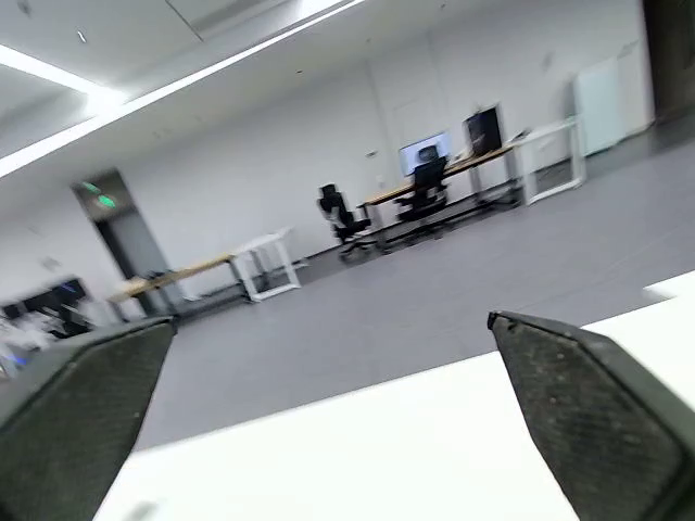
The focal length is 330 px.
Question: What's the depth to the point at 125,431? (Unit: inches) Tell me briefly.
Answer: Looks like 2.9 inches.

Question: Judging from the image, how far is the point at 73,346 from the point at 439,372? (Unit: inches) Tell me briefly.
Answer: roughly 16.1 inches

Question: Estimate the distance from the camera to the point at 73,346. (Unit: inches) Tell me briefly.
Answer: It's about 2.7 inches away.

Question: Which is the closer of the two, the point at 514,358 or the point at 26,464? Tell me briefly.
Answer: Closer: the point at 26,464

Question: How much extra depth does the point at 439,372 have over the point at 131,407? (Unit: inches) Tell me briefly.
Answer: The gap is 13.6 inches.

